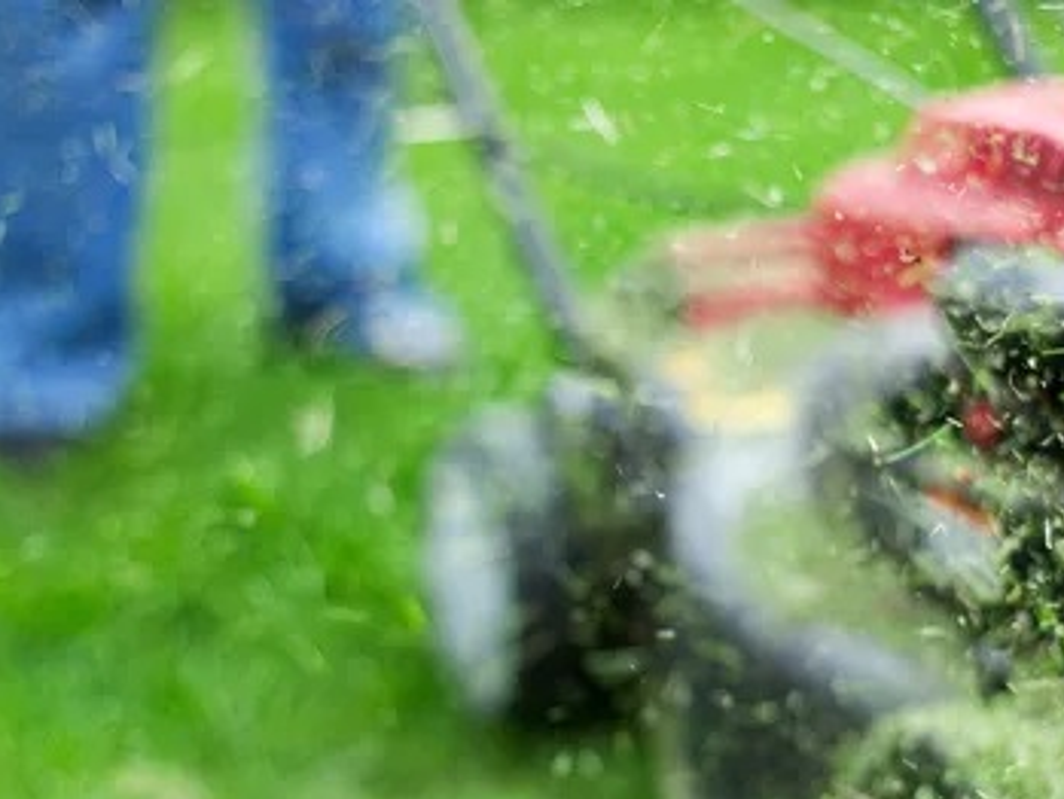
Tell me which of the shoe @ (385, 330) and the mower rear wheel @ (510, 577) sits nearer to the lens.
The mower rear wheel
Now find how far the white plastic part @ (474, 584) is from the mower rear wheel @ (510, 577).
7 centimeters
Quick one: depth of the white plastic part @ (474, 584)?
216 centimeters
